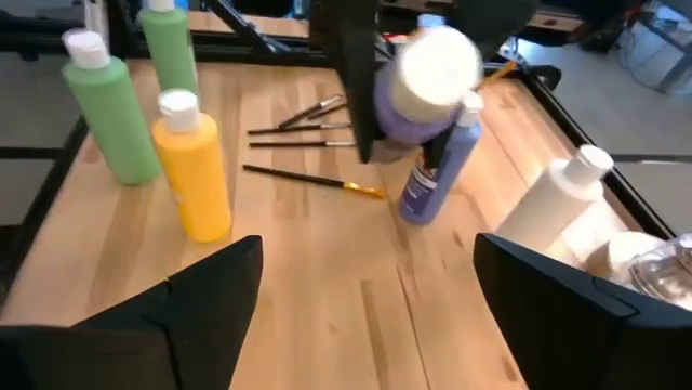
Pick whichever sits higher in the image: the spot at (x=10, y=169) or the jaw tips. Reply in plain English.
The spot at (x=10, y=169) is higher in the image.

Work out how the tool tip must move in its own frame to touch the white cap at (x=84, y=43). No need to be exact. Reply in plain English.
23 cm left, 7 cm up and 22 cm forward to get there.

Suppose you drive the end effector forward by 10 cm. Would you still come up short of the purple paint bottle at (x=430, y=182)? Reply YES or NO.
YES

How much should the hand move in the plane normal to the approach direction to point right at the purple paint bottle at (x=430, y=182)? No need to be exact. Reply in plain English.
To center the purple paint bottle at (x=430, y=182) on the tool axis, the gripper moves 8 cm right and 6 cm down.

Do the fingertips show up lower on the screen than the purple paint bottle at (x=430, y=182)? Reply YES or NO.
YES.

